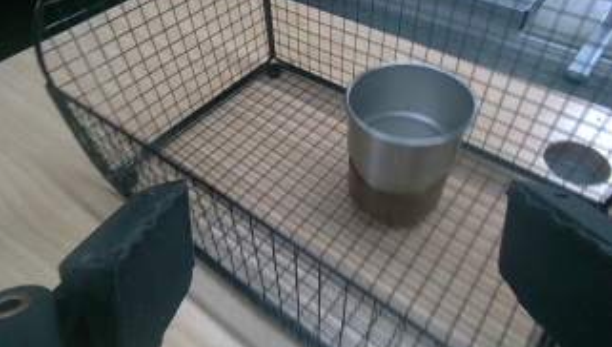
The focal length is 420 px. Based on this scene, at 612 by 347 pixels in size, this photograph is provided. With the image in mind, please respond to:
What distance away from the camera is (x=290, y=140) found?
0.36 meters

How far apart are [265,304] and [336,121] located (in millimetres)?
179

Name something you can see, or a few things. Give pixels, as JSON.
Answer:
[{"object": "steel cup", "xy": [407, 138]}]

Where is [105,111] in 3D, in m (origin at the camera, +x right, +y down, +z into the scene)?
(-0.192, -0.060, 0.400)

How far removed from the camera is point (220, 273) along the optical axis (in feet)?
0.91

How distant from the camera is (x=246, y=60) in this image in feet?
1.46

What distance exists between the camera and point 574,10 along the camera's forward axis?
156.2 cm

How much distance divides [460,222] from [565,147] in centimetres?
13.1

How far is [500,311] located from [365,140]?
0.14 m

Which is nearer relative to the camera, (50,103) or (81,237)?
(81,237)

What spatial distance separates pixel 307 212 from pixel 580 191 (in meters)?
0.21

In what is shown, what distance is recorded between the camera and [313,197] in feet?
1.04

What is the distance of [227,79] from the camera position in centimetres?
42.2

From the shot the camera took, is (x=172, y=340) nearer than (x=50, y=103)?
Yes

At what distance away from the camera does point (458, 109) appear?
10.52 inches

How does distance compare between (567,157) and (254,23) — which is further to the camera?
(254,23)

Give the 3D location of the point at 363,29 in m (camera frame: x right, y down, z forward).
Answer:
(0.066, -0.167, 0.482)

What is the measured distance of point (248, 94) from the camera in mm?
406
